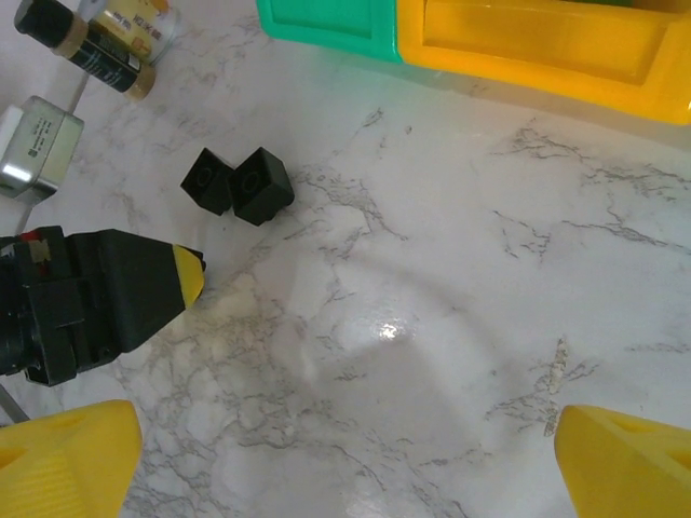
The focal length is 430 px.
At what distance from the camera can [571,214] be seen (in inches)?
6.47

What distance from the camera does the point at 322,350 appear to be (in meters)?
0.212

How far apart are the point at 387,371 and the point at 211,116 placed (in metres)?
0.254

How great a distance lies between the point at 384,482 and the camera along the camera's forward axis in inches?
6.89

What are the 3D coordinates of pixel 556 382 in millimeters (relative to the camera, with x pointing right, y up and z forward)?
(76, -43, 151)

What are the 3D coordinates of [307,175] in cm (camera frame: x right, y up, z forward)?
(-2.3, 5.2, 25.4)

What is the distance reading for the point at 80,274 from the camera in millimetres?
194

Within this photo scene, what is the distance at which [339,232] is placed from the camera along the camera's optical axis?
0.746ft

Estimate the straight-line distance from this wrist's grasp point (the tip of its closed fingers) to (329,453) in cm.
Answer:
11.3

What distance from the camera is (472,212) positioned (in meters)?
0.188

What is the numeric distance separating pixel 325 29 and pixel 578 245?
0.169m

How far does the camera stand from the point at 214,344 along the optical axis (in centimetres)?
25.7

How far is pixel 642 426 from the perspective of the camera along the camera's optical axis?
0.078m

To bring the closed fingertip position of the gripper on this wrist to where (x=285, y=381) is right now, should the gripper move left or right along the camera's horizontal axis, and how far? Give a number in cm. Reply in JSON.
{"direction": "left", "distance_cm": 3.1}

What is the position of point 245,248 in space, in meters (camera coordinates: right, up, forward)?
(-0.062, 0.009, 0.266)

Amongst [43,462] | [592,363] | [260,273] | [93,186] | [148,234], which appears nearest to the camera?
[43,462]

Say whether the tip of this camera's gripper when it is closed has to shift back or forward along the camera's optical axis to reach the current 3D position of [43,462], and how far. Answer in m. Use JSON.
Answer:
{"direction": "back", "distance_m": 0.027}

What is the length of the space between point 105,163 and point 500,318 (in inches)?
16.36

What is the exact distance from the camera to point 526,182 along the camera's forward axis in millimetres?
178

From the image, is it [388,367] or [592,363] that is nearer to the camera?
[592,363]

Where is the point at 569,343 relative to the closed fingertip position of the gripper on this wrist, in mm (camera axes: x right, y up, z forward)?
(80, 7, 59)

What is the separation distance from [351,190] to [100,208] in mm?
289

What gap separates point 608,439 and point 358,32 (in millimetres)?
202

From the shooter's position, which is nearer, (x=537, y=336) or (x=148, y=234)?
(x=537, y=336)

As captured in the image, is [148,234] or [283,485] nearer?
[283,485]

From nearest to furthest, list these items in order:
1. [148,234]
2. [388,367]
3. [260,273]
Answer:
[388,367] → [260,273] → [148,234]

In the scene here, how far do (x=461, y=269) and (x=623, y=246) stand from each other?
0.196ft
